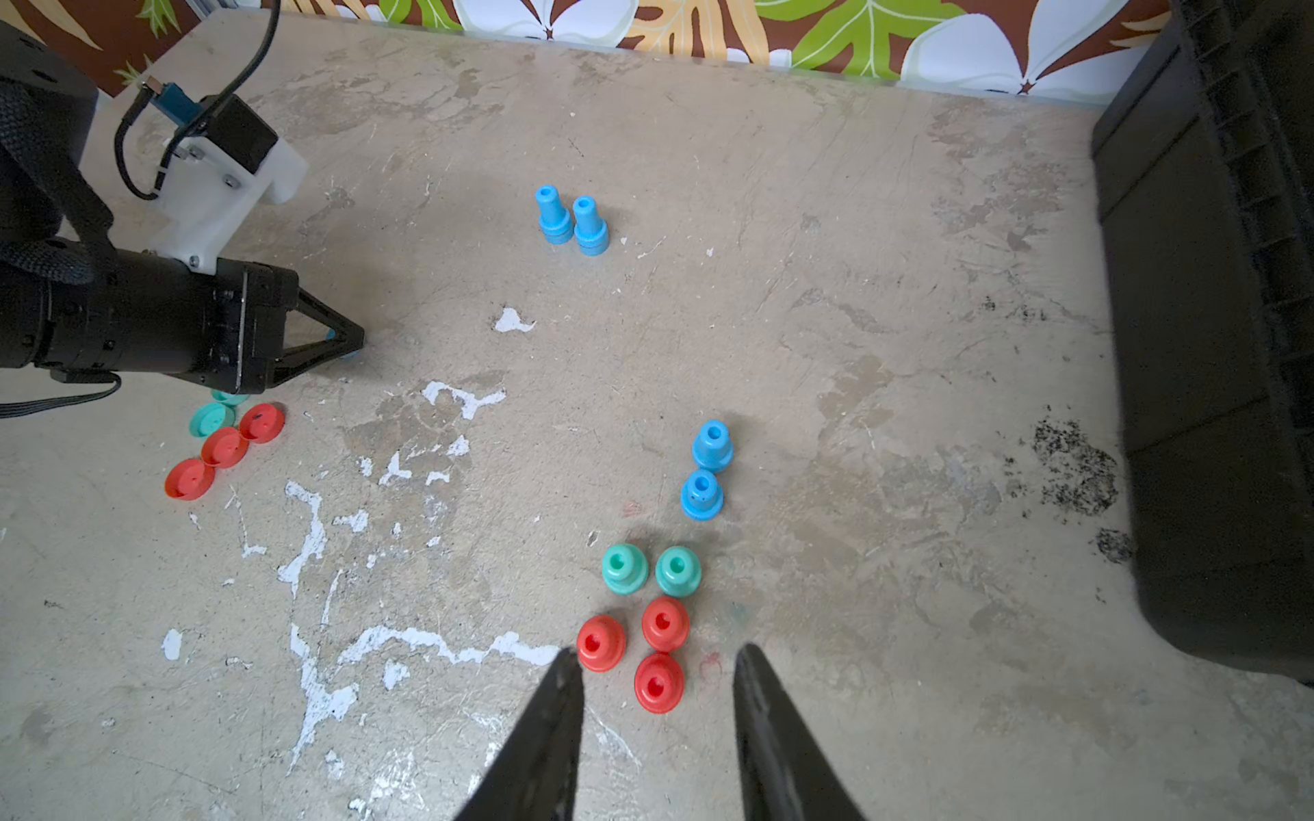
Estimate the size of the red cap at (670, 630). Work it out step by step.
Actual size ≈ 2.5 cm
Edges: (650, 604), (681, 645)
Size in the image = √((681 - 650)² + (645 - 604)²) = 51 px
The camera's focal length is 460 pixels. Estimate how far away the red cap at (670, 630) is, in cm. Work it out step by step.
Depth = focal length × actual size / size in the image = 460 × 2.5 / 51 = 22.5 cm
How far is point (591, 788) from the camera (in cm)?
23.3
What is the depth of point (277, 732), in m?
0.252
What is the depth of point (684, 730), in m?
0.240
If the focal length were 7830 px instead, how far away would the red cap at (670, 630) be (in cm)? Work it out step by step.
Depth = focal length × actual size / size in the image = 7830 × 2.5 / 51 = 383.8 cm
